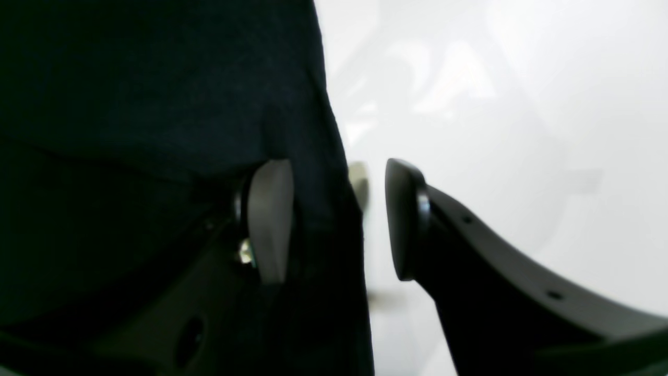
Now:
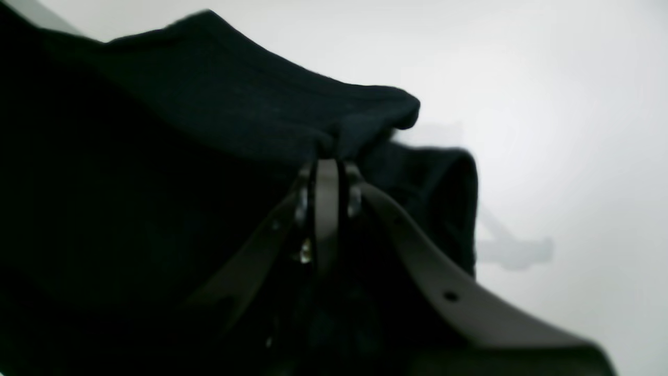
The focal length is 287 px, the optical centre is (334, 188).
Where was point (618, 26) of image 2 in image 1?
out of view
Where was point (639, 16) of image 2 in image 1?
out of view
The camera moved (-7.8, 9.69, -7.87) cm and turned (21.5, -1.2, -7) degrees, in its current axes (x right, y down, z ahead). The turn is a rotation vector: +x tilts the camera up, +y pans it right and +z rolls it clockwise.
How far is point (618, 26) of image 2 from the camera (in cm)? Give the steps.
In image 1: out of view, so can't triangulate
Depth by eye ≈ 22.1 cm
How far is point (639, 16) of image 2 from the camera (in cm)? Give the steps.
In image 1: out of view, so can't triangulate
Depth by eye ≈ 22.0 cm
